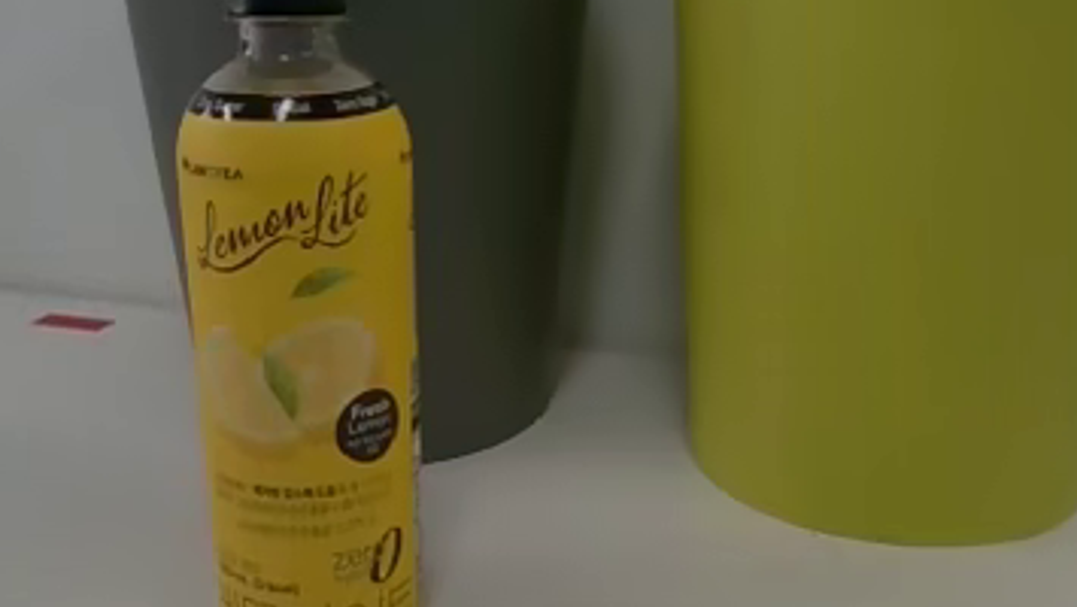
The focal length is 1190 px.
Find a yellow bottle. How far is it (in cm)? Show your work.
Pixel: (295, 195)
Edges: (192, 304), (410, 298)
Apparent size = √((410 - 192)² + (304 - 298)²) = 218 px
Physical size ≈ 5.9 cm
Distance from the camera = focal length × physical size / apparent size = 1190 × 5.9 / 218 = 32.2 cm
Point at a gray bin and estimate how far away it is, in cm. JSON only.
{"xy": [477, 4], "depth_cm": 42.2}
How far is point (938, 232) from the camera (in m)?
0.38
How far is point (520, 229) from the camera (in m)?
0.48
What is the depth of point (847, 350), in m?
0.41
